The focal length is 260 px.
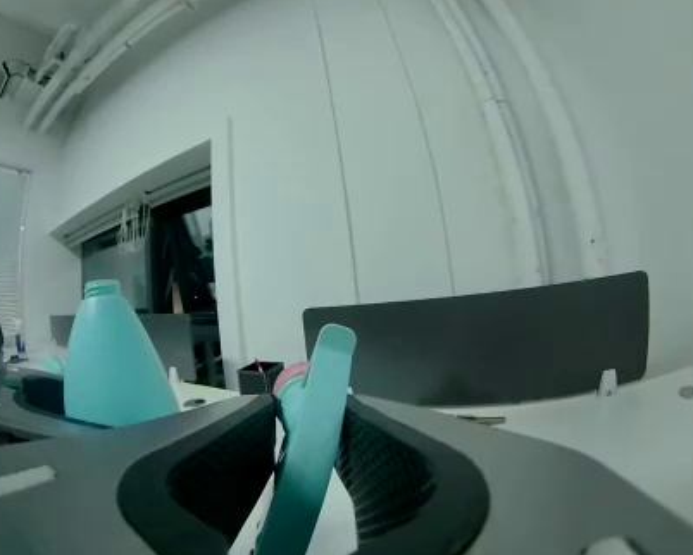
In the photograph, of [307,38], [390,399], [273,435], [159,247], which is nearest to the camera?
[273,435]

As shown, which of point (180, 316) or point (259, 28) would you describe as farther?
point (259, 28)

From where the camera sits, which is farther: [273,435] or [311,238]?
[311,238]

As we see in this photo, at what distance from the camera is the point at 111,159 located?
114.6 centimetres

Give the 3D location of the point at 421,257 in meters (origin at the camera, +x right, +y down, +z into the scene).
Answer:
(0.230, -0.059, 0.792)

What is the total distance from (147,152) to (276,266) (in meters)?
1.05

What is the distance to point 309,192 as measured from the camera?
0.86 m

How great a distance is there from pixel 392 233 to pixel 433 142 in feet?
1.09

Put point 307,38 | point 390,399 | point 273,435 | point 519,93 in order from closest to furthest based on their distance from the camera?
point 273,435 < point 390,399 < point 519,93 < point 307,38

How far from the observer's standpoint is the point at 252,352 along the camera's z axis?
920 millimetres

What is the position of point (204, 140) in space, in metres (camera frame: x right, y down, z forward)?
(-0.617, -0.608, 0.947)

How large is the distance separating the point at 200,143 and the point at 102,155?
3.394ft

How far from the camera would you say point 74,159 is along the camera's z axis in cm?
129.6

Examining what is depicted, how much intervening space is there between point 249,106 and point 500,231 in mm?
1070

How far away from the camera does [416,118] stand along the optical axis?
0.78m

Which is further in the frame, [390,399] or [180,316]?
[180,316]

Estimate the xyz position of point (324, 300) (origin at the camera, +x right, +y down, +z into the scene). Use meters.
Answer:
(-0.070, 0.078, 0.858)

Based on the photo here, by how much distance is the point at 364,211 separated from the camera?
2.712 feet

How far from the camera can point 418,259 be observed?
2.608 ft

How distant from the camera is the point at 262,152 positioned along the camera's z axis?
0.90 metres

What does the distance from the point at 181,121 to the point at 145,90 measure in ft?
1.91

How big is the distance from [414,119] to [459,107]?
6.28 inches

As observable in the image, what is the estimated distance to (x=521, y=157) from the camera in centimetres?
66.3
